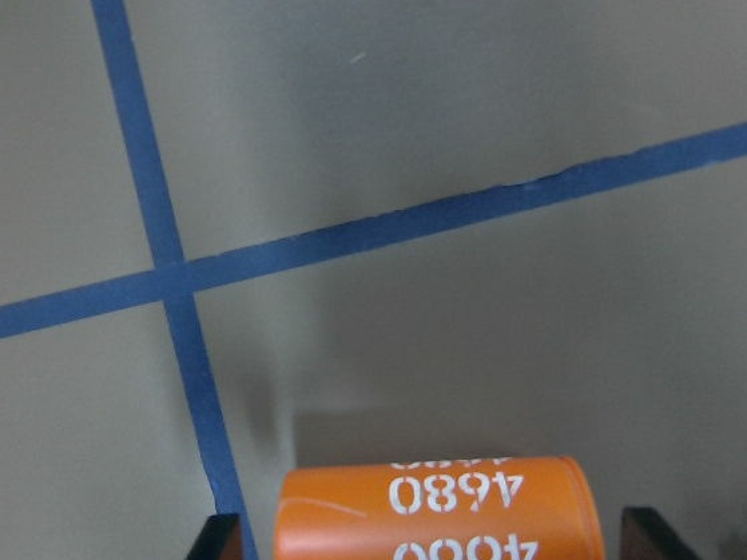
The lateral offset of the orange cylinder seen at column 471, row 540 from the gripper fingertips is 1 cm right.
